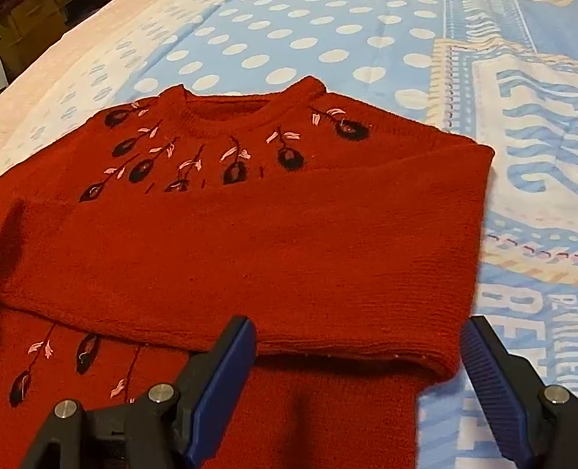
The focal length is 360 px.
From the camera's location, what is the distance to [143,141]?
1.019ft

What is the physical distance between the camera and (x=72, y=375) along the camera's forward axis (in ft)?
0.58

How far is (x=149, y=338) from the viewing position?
18.2 centimetres

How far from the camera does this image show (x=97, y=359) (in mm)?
183

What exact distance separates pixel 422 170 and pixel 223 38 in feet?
1.17

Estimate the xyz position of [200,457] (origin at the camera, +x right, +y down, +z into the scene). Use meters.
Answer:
(-0.022, 0.049, 0.068)

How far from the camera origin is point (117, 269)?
0.726 ft

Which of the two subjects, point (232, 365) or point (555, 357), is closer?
point (232, 365)

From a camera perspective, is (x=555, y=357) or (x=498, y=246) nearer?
(x=555, y=357)

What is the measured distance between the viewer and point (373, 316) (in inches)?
6.12

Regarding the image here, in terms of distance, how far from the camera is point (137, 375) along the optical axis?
0.17m

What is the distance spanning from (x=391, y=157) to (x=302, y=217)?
0.08 m

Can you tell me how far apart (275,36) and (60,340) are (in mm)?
397

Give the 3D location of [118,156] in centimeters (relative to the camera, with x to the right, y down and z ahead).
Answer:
(-16.3, -7.1, 30.5)

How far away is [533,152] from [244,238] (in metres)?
0.23

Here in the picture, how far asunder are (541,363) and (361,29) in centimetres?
39.7

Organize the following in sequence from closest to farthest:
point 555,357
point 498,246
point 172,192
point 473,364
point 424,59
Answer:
point 473,364, point 555,357, point 498,246, point 172,192, point 424,59

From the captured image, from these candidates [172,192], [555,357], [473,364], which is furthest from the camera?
[172,192]

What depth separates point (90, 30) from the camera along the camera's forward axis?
0.65 metres

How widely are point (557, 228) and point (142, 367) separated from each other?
26.8cm

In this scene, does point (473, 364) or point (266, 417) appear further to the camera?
point (266, 417)

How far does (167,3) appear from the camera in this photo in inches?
24.20

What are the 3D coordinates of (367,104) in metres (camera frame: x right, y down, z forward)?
(0.060, -0.105, 0.270)
